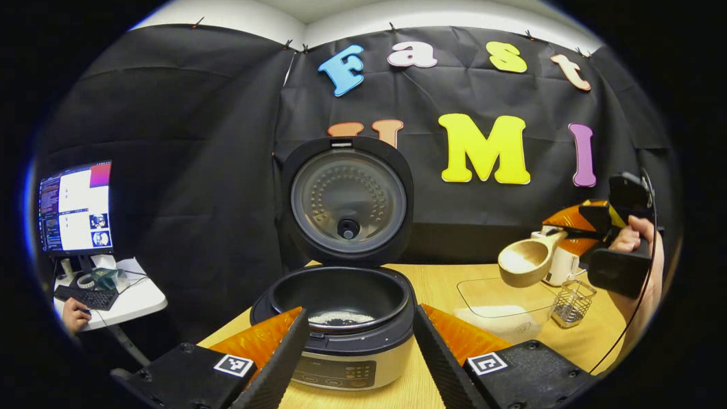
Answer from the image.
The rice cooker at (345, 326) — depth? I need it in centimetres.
Its depth is about 17.6cm.

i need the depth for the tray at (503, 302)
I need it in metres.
I'd say 0.403m.

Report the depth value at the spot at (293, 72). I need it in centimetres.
About 93.8cm from the camera.

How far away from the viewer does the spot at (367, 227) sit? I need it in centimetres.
The camera is 36.2cm from the spot at (367, 227).

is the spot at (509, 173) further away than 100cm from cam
no

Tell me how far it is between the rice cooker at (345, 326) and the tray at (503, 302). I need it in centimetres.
Somewhere around 45.4cm.

